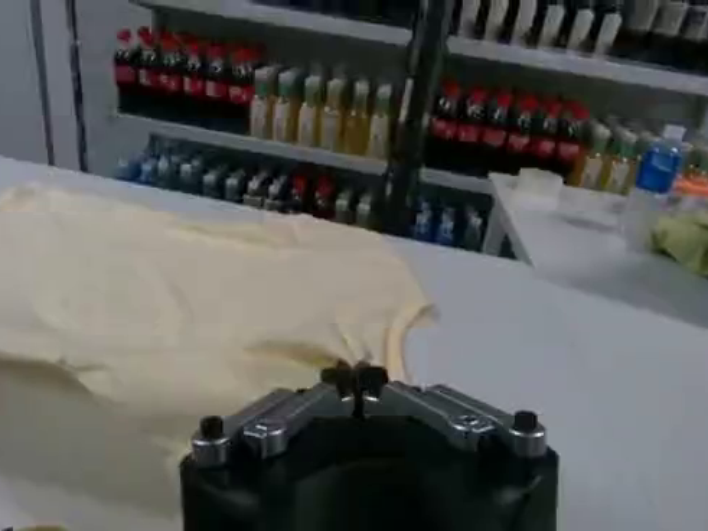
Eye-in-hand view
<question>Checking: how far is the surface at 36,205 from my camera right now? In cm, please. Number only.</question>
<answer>62.0</answer>
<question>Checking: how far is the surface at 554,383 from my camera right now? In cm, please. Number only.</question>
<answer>45.5</answer>
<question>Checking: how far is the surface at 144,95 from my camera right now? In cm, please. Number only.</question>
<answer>145.1</answer>
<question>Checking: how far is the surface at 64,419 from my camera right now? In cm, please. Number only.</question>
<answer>32.1</answer>
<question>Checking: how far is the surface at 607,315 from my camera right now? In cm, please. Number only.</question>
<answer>60.4</answer>
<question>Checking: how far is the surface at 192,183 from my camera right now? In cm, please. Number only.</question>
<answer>150.7</answer>
